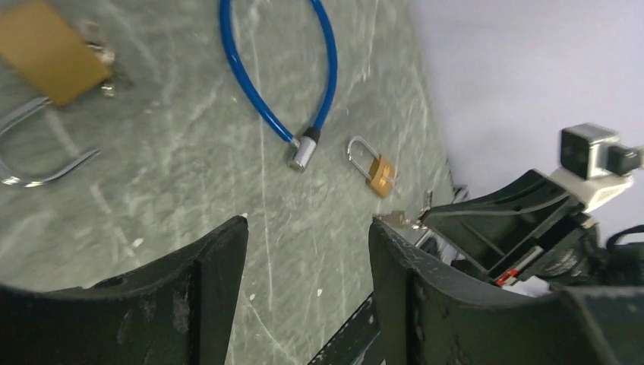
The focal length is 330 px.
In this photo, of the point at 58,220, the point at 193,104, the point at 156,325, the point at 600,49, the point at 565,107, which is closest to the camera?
the point at 156,325

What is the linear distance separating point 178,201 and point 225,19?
20.1 centimetres

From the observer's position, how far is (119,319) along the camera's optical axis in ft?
0.178

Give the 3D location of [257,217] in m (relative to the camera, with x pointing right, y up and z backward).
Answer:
(-0.074, -0.039, -0.386)

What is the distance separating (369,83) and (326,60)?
99mm

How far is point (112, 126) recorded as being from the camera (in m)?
0.286

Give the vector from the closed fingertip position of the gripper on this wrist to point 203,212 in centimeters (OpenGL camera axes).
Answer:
(-11.6, -1.2, -19.3)

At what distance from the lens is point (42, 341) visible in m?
0.043

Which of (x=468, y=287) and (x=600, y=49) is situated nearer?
(x=468, y=287)

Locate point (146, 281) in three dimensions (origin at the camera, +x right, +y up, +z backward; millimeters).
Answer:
(-41, -23, -76)

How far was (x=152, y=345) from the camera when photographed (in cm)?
6.5

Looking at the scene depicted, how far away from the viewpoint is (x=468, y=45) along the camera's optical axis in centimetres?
63.6

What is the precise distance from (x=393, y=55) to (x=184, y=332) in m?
0.590

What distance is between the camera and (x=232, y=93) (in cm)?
36.6

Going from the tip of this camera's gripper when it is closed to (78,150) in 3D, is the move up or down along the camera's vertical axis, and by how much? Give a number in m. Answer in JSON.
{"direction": "up", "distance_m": 0.046}

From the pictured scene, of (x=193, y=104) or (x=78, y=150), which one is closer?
(x=78, y=150)

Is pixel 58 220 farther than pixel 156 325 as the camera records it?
Yes

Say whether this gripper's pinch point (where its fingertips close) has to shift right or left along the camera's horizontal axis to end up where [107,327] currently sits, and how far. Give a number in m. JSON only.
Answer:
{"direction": "left", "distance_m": 0.028}

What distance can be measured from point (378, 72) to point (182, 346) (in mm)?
541

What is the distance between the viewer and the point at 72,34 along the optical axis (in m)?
0.252

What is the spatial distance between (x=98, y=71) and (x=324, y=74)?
0.919ft

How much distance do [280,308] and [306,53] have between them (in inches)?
13.14

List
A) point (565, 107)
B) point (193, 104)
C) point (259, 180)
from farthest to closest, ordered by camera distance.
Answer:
point (565, 107)
point (259, 180)
point (193, 104)

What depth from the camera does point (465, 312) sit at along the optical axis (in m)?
0.049

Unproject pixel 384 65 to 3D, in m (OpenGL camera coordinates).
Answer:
(0.109, 0.206, -0.564)

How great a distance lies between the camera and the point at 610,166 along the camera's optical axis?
27.8cm

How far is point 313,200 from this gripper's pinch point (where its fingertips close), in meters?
0.297
